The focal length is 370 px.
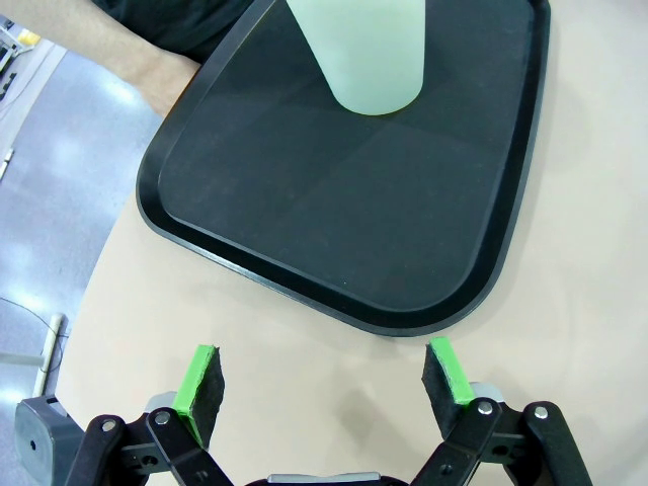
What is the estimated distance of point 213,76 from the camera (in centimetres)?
27.9

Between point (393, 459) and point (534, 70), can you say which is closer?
point (393, 459)

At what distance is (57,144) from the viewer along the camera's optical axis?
5.659 feet

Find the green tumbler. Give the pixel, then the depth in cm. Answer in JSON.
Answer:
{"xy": [370, 52], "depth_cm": 17.5}

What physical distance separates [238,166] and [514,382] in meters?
0.22

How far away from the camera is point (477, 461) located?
0.07 m

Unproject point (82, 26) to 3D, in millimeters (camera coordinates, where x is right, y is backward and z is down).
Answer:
(-251, -270, -231)

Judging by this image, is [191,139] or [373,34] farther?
[191,139]

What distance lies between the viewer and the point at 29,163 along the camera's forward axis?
178.7cm

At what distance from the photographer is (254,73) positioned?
26.9cm

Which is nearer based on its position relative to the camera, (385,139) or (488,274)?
(488,274)

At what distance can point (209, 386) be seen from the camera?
0.12 metres

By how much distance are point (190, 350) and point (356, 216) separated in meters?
0.14

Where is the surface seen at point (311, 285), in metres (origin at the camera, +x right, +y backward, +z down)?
(-0.007, -0.207, 0.020)

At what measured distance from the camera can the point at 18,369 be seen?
136.4 cm

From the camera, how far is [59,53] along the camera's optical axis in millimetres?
2161

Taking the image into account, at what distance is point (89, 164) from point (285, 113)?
5.857 feet

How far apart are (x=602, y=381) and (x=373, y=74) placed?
220 millimetres
